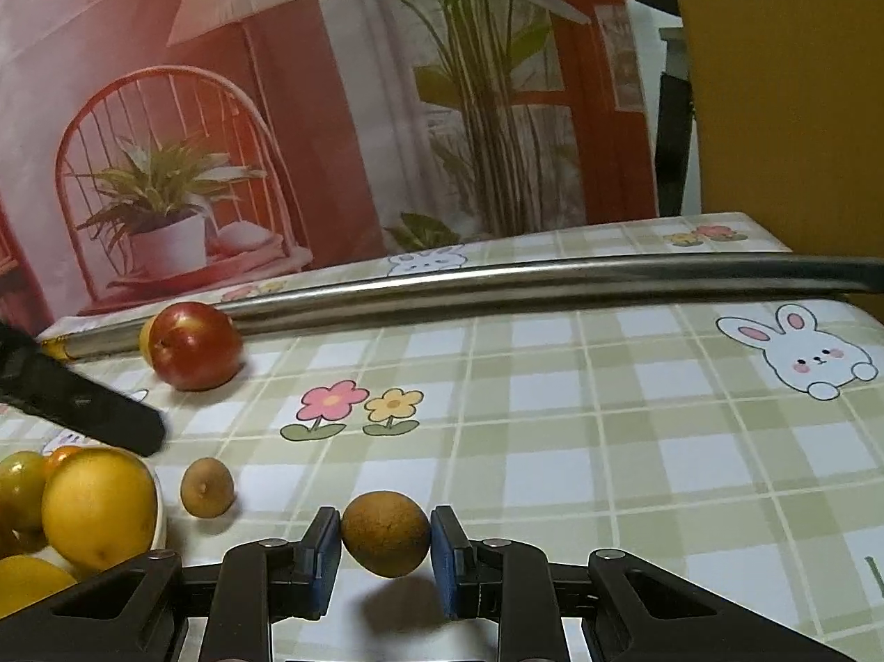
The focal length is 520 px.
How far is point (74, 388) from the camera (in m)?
0.152
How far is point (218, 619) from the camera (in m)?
0.069
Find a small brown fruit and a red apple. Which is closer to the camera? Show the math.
Small brown fruit: pixel (383, 528), depth ≈ 13.8 cm
Red apple: pixel (191, 343), depth ≈ 33.2 cm
Depths: 13.8 < 33.2
Closer: small brown fruit
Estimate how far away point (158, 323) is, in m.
0.345
